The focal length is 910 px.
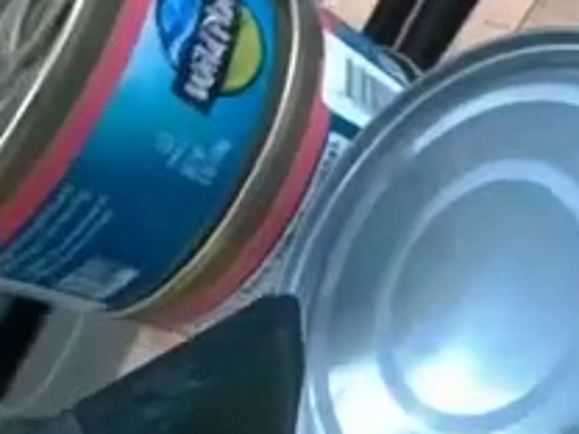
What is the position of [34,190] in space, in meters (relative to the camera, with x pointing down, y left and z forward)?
(-0.005, 0.041, 0.162)

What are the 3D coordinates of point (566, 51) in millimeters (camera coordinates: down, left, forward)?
(-23, -39, 122)

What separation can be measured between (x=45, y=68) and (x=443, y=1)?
1.797ft

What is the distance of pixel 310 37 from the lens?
18.3cm

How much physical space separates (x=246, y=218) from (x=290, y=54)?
0.108 feet

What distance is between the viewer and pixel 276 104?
0.573ft

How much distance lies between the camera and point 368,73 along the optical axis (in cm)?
19.4

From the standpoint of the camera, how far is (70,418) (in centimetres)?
7.7

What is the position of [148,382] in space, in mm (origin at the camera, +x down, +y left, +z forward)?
(14, 12, 84)

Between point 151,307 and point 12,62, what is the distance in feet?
0.173

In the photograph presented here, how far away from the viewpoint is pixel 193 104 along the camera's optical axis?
0.165 metres

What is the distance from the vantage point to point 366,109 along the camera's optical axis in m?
0.187

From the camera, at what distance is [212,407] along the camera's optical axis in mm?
83

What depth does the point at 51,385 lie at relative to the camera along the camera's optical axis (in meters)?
0.939

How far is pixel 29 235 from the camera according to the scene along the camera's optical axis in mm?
169
